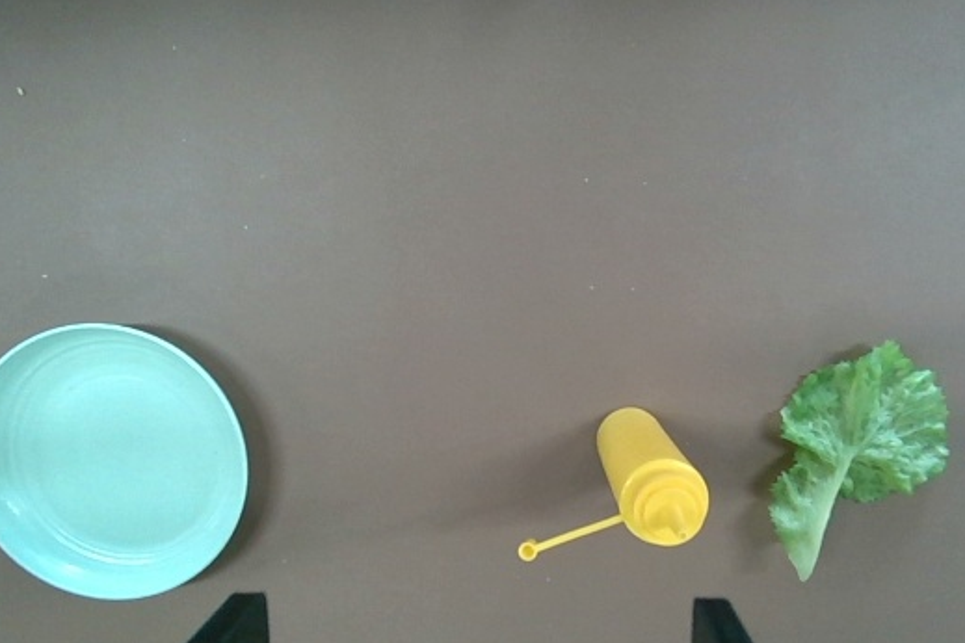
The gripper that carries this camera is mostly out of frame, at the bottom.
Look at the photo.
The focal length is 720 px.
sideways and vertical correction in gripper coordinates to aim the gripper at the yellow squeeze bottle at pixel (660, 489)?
Move 7.9 centimeters to the right and 3.7 centimeters down.

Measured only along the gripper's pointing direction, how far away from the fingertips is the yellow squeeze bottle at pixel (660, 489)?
Roughly 21.1 centimeters ahead of the tips.

